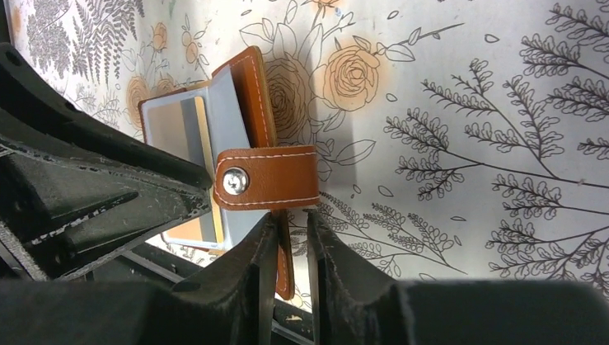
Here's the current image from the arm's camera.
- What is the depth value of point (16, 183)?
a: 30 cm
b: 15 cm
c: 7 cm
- b
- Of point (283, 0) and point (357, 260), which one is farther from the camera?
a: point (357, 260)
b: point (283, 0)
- b
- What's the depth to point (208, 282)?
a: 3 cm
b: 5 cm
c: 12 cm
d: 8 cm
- d
